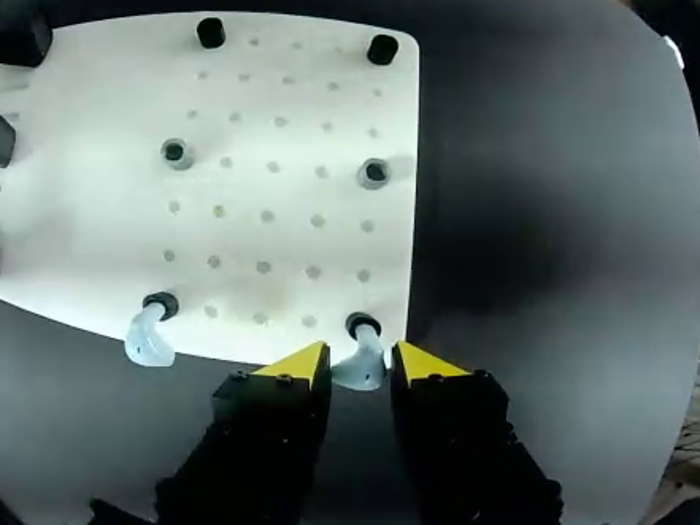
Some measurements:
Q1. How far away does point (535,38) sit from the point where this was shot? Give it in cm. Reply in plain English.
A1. Point (535,38) has a depth from the camera of 16.0 cm.

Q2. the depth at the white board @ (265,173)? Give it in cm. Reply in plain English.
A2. The camera is separated from the white board @ (265,173) by 12.9 cm.

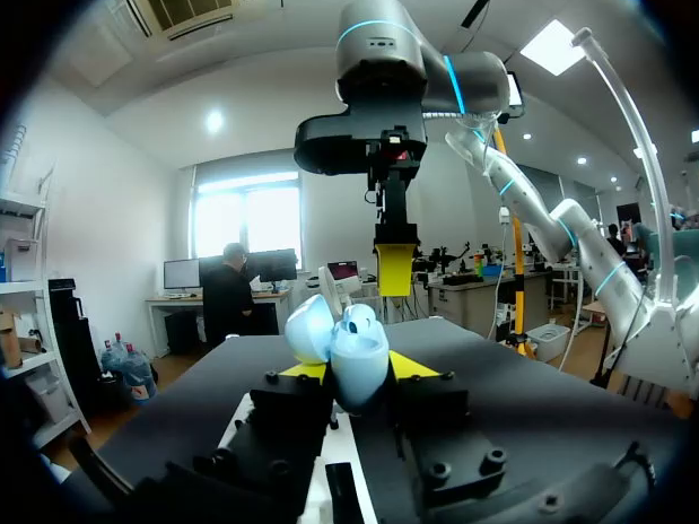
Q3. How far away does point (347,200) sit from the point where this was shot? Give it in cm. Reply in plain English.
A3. Point (347,200) has a depth from the camera of 290.1 cm.

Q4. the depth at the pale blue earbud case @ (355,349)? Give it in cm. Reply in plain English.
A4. The camera is separated from the pale blue earbud case @ (355,349) by 10.3 cm.

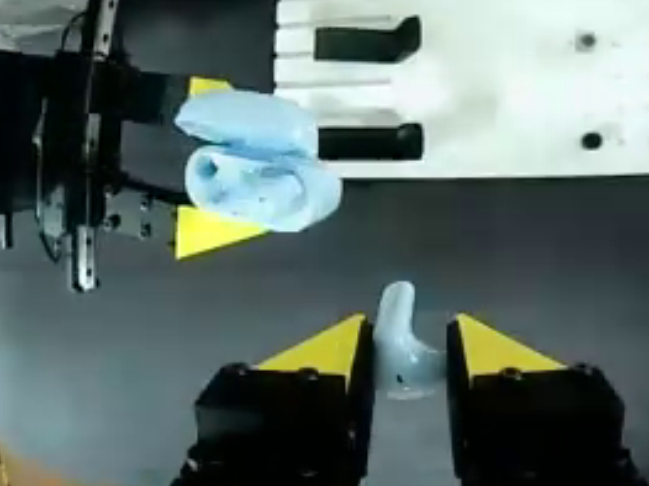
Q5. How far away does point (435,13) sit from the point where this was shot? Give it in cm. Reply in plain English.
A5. Point (435,13) has a depth from the camera of 29.2 cm.

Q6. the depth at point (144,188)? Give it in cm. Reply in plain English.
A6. The camera is separated from point (144,188) by 20.4 cm.

